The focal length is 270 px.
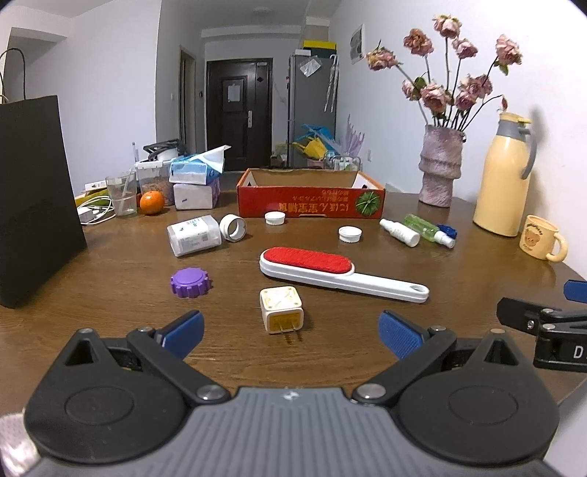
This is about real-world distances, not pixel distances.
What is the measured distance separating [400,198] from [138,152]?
2.756 meters

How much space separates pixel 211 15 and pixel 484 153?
14.026ft

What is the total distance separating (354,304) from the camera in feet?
1.097

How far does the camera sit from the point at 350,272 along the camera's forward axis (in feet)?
1.171

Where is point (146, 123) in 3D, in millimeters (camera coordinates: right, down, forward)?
(-1539, -1275, 2401)

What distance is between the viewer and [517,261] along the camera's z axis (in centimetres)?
43.8

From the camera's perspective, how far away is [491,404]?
4.4 cm

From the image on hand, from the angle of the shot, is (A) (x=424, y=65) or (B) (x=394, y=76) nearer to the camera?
(A) (x=424, y=65)

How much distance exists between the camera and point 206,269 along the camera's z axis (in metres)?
0.401

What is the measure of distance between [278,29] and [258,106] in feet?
4.925

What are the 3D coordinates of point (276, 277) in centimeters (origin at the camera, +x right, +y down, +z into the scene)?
(-2.3, 4.6, 38.7)

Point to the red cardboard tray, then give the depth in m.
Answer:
[309, 199], 0.590 m

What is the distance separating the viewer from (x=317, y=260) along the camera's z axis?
374 millimetres

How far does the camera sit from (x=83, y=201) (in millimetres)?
643

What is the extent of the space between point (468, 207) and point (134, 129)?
9.848ft

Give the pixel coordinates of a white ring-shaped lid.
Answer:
(233, 227)

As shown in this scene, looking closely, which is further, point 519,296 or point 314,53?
point 314,53

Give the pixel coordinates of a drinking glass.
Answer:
(123, 195)

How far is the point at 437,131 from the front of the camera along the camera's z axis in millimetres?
659

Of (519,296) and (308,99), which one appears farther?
(308,99)

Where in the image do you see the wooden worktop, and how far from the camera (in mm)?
(477, 271), 404 mm
